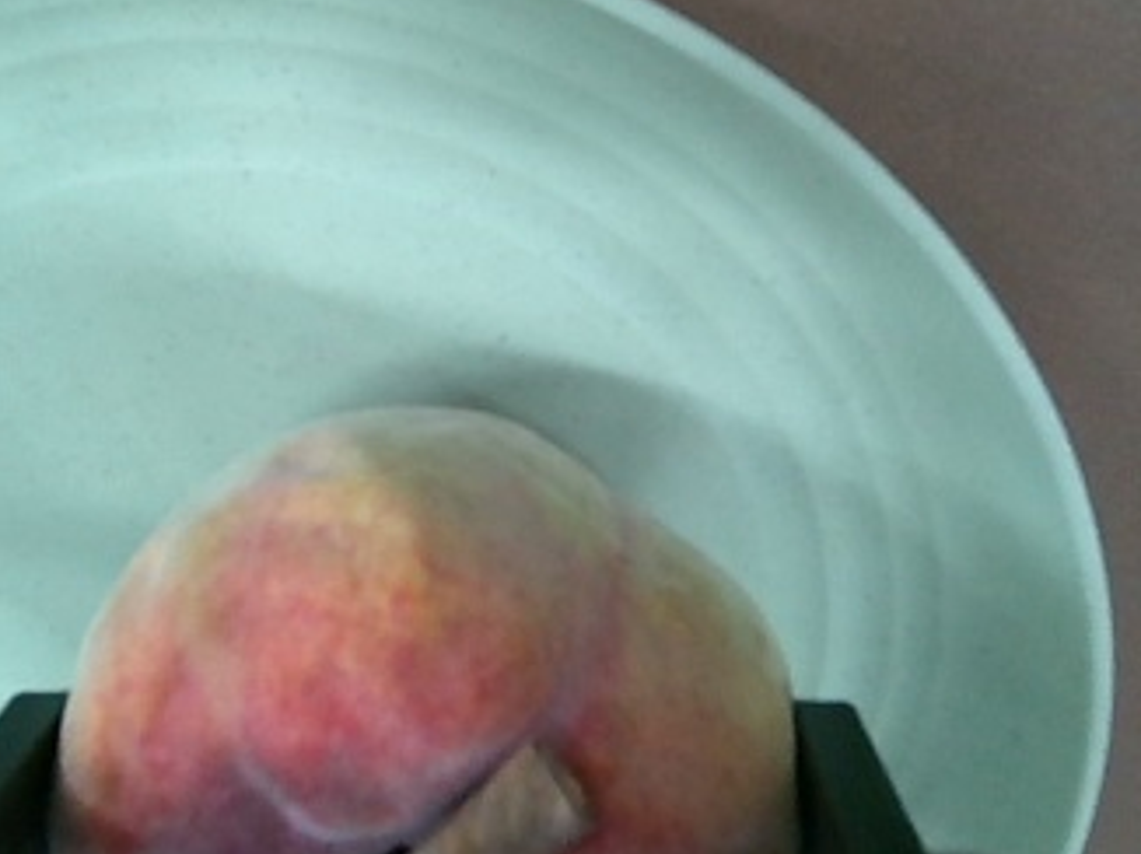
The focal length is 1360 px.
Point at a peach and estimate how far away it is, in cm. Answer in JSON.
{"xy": [411, 596], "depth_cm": 12.3}
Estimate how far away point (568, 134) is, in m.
0.16
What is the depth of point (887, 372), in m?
0.17
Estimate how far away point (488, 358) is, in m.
0.17
